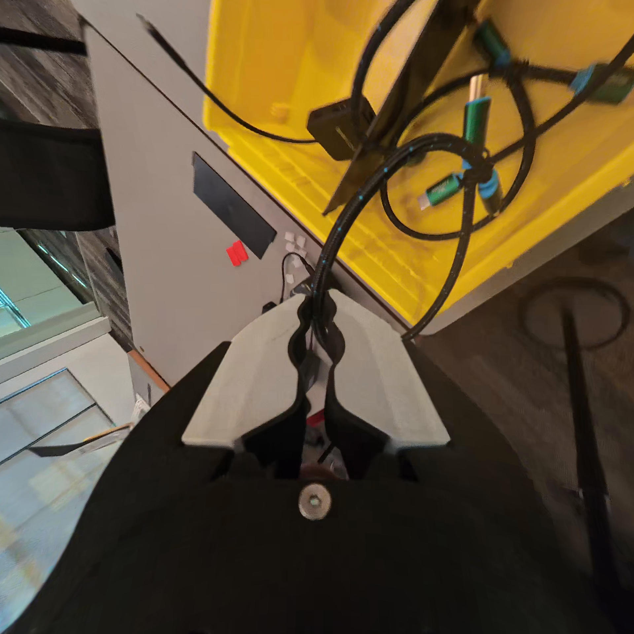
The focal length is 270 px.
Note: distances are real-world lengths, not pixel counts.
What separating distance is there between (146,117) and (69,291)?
5.45 m

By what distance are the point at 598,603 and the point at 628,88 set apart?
558 mm

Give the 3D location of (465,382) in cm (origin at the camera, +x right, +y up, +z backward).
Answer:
(60.9, -27.0, -109.4)

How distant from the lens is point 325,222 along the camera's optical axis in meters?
0.25

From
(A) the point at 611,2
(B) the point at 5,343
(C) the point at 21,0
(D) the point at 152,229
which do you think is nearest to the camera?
(A) the point at 611,2

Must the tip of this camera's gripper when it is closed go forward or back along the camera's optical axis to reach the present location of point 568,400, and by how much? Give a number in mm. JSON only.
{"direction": "forward", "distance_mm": 770}

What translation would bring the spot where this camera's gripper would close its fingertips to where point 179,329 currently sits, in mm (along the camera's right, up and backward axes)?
(-450, -52, -730)

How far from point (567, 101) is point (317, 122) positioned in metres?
0.18

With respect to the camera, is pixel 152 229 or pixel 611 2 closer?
pixel 611 2

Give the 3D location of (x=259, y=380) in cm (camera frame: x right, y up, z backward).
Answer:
(-1.7, -1.9, -7.9)

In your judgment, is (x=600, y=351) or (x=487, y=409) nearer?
(x=600, y=351)

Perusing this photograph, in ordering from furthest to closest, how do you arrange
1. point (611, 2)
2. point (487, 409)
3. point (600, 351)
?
point (487, 409) → point (600, 351) → point (611, 2)

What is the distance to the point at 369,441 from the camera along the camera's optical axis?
0.214ft

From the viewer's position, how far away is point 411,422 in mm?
67

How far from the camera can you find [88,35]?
0.44 metres

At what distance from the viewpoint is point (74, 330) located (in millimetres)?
4043

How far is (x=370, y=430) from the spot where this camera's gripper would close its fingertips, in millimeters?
88

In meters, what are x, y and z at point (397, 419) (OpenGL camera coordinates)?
(0.020, -0.026, -0.068)

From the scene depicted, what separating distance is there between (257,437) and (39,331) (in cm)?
544.7

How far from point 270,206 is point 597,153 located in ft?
1.14

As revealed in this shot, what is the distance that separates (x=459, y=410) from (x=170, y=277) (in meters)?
0.80

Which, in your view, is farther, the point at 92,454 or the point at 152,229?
the point at 92,454

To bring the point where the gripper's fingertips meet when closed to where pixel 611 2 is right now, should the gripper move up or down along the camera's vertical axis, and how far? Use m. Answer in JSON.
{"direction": "up", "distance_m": 0.177}

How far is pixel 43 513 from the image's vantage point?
3128 millimetres

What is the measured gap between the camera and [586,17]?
0.546 ft

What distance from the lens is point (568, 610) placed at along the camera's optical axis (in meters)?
0.04

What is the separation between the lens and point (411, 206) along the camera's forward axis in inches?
11.07
